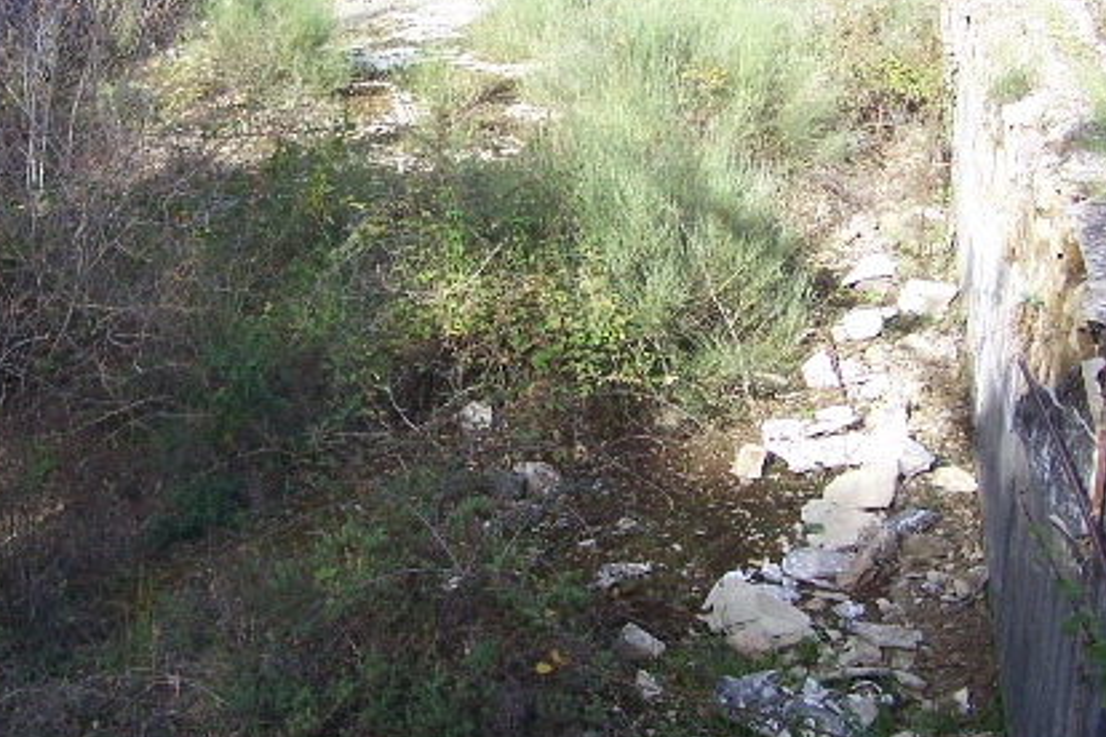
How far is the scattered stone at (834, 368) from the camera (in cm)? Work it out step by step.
Opposite edges: (800, 374), (870, 369)
True size ≈ 25.8 cm
Apparent size = sqrt((870 - 800)^2 + (374 - 369)^2) = 70 px
Focal length ≈ 1480 px
Depth = focal length * true size / apparent size = 1480 * 25.8 / 70 = 545.5 cm
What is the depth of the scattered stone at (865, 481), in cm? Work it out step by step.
Opposite edges: (824, 486), (898, 486)
True size ≈ 23.4 cm
Apparent size = 898 - 824 = 74 px
Depth = focal length * true size / apparent size = 1480 * 23.4 / 74 = 468.0 cm
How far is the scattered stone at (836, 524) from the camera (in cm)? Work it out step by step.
Opposite edges: (801, 510), (880, 526)
True size ≈ 25.2 cm
Apparent size = sqrt((880 - 801)^2 + (526 - 510)^2) = 81 px
Depth = focal length * true size / apparent size = 1480 * 25.2 / 81 = 460.4 cm
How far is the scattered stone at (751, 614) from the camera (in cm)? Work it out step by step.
Opposite edges: (717, 581), (792, 647)
True size ≈ 28.5 cm
Apparent size = sqrt((792 - 717)^2 + (647 - 581)^2) = 100 px
Depth = focal length * true size / apparent size = 1480 * 28.5 / 100 = 421.8 cm
